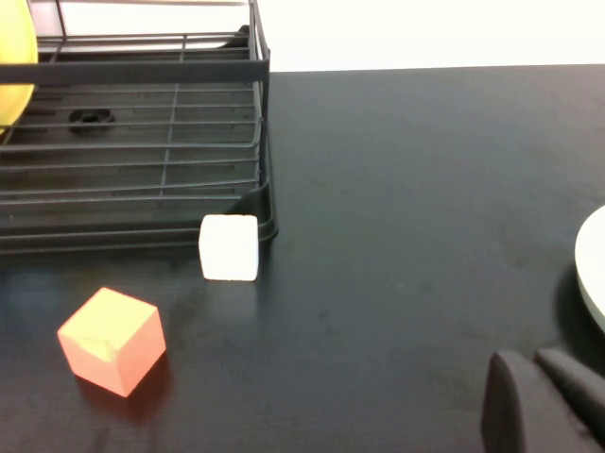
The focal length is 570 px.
sensor-to-black tabletop seen at <406, 188> distance: 0.467 meters
the point at <375, 147> or the point at <220, 325> in front: the point at <220, 325>
nearer to lens (the point at <266, 394> / the point at <120, 147>): the point at <266, 394>
line length the point at <120, 147> to the black tabletop seen at <406, 188>: 0.237 meters
distance camera to the point at <28, 323>: 0.343 meters
the point at <177, 340> camera distance: 0.341 meters
the point at <542, 293> range from camera: 0.390 meters
